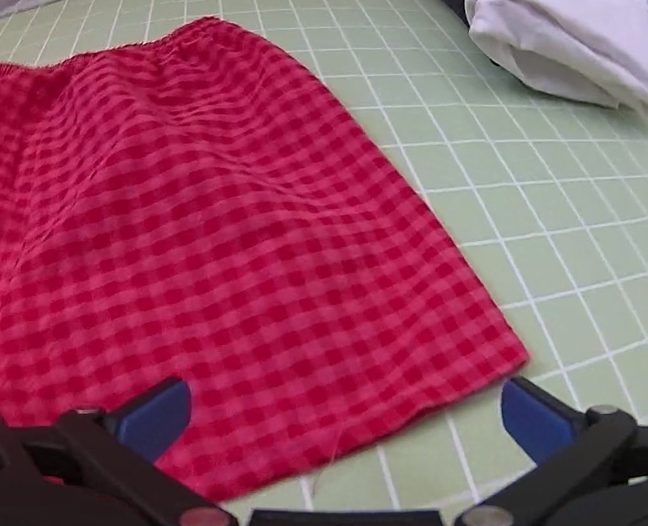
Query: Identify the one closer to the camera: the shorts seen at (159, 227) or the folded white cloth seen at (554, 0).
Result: The shorts.
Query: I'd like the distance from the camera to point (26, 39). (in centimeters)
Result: 41.3 cm.
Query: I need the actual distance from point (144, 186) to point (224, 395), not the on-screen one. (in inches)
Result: 4.8 in.
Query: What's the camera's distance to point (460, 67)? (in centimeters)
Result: 40.6 cm.
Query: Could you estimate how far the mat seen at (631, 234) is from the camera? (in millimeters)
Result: 301 mm.
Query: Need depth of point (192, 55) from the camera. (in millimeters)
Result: 373 mm.
